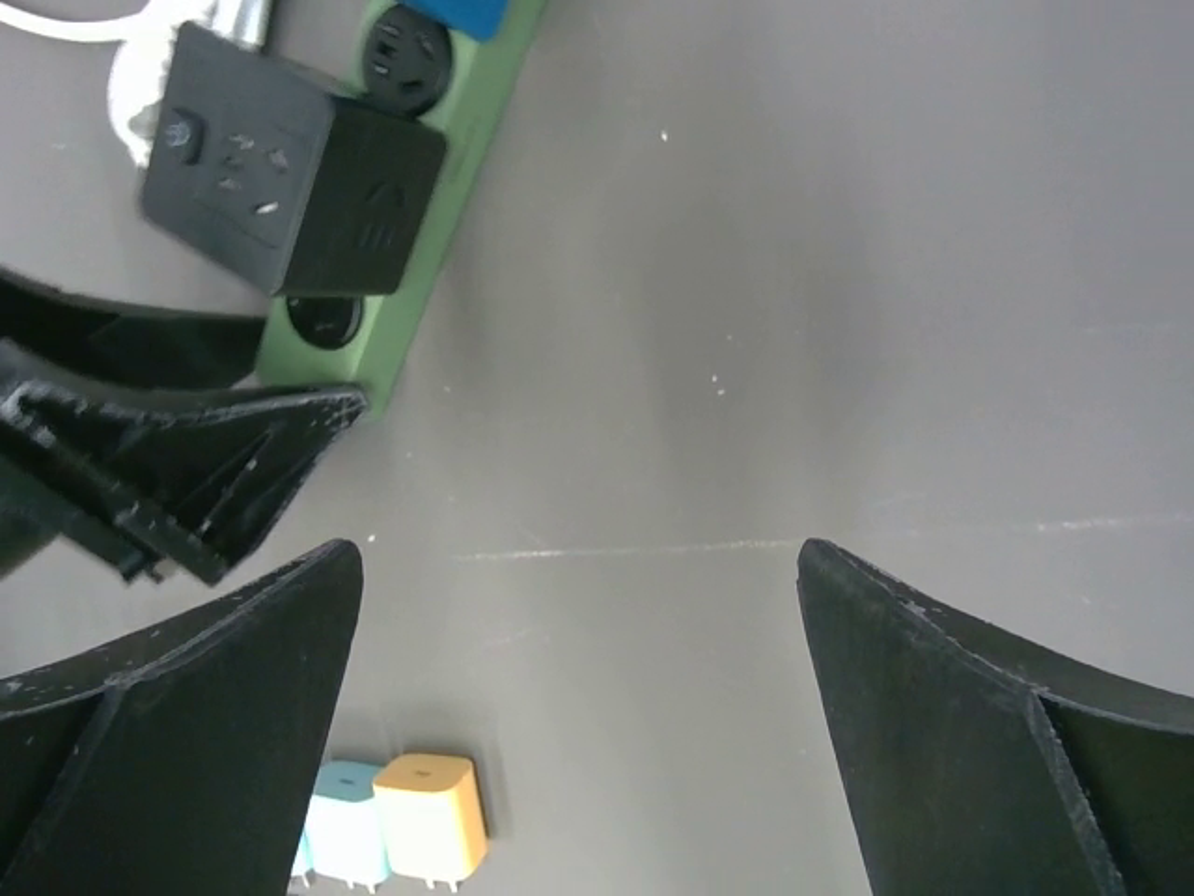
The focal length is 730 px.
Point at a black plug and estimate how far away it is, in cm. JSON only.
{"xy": [301, 185], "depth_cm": 19.8}
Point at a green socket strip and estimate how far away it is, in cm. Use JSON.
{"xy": [471, 107], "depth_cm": 25.0}
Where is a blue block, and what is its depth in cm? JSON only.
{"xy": [346, 840], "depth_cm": 33.0}
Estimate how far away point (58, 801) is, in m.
0.064
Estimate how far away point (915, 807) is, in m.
0.096
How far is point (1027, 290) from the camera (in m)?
0.219
